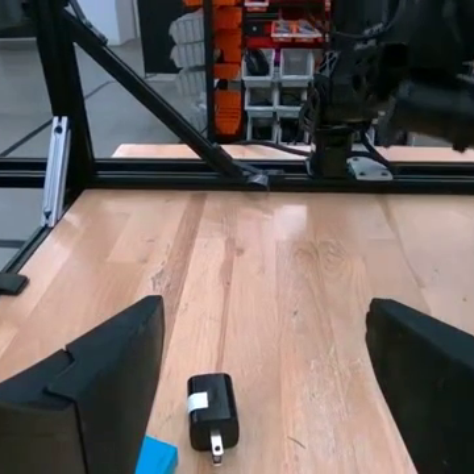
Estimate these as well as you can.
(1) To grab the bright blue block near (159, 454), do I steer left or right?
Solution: left
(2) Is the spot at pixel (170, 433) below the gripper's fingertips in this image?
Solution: yes
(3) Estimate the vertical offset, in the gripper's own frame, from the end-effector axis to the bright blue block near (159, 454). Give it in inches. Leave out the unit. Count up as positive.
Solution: -6.4
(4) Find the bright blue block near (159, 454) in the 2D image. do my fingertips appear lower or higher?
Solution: higher
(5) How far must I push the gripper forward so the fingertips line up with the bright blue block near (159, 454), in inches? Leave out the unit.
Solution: 4.0
